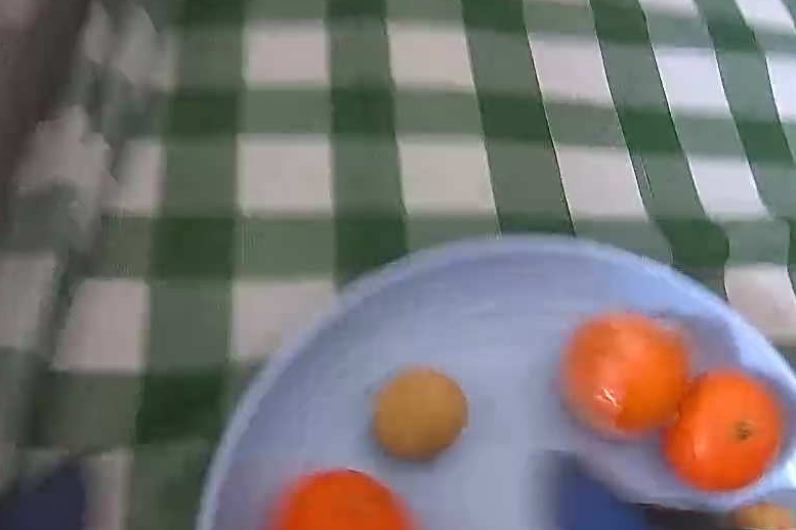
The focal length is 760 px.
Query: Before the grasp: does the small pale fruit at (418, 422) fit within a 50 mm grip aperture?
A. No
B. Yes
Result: B
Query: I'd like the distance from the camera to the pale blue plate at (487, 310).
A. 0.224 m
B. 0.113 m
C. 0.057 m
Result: A
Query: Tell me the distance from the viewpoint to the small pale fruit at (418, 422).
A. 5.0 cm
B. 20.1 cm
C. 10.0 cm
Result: B
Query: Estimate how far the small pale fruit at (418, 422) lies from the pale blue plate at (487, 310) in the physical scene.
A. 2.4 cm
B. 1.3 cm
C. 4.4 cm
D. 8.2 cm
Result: C
